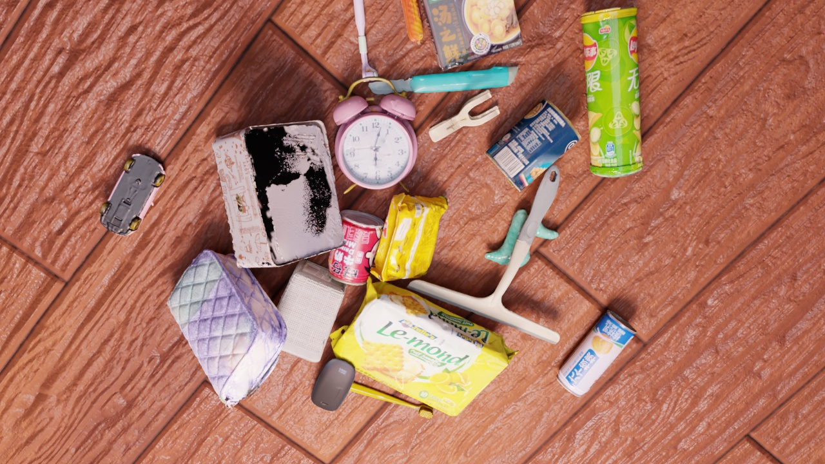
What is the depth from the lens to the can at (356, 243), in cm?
85.2
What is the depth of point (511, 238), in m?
0.858
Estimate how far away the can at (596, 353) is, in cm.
91.3
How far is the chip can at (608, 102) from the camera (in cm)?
79.7
